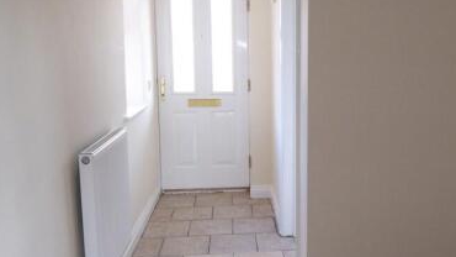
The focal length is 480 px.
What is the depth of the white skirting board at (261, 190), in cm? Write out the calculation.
Endpoints: (249, 191), (271, 191)
Physical span: about 20.5 cm
Span in pixels = 271 - 249 = 22 px
Depth = focal length * physical span / span in pixels = 480 * 20.5 / 22 = 447.3 cm
